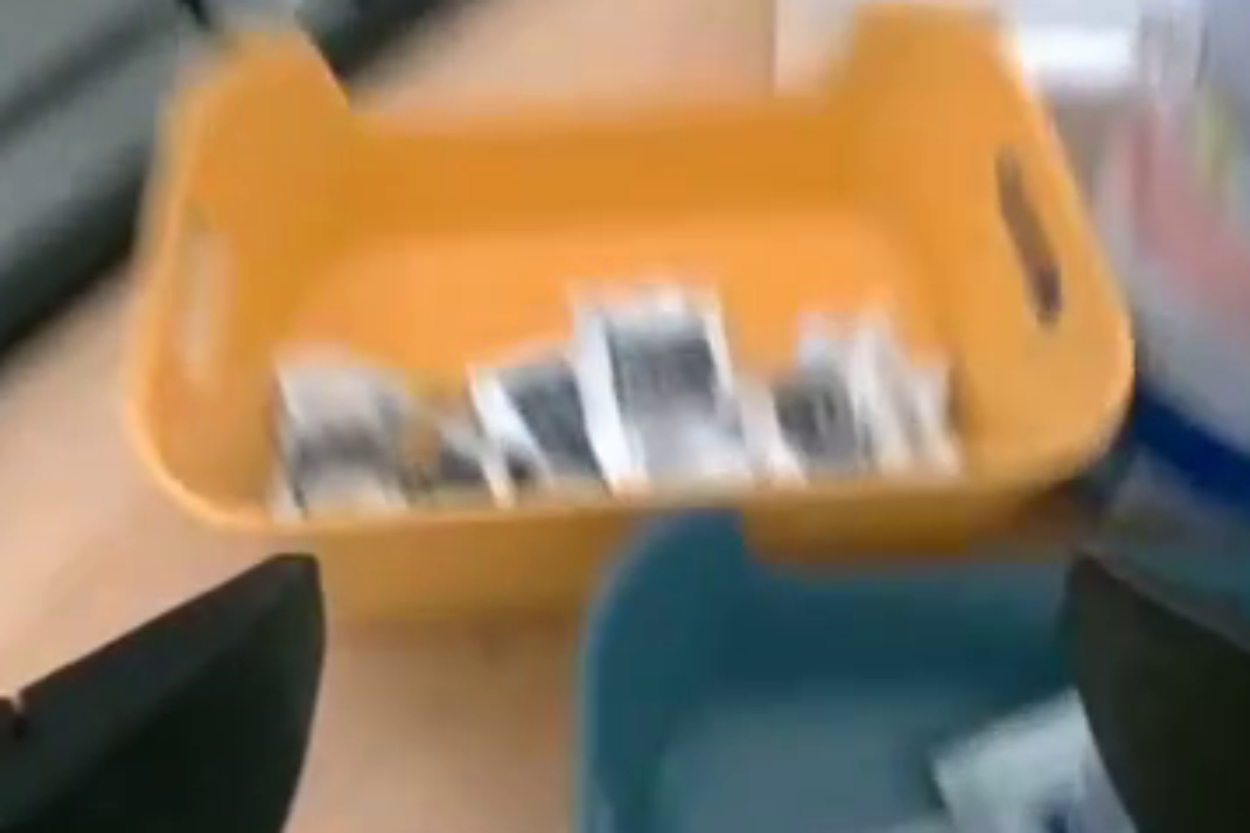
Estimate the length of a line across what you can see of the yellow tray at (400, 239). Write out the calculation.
Physical span ≈ 19.7 cm
Edges: (134, 336), (1113, 290)
Span in pixels = √((1113 - 134)² + (336 - 290)²) = 980 px
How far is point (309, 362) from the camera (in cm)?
30.2
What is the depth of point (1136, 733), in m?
0.09
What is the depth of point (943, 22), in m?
0.28
